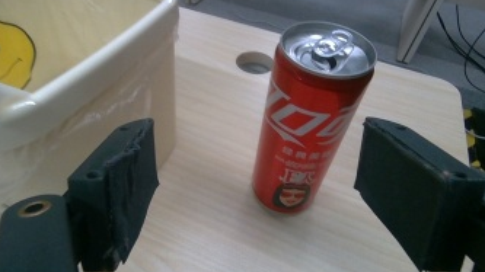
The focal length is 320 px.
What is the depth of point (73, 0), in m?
0.26
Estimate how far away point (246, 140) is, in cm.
31.8
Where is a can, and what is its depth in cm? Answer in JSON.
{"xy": [313, 118], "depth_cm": 17.9}
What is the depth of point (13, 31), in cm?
26.5
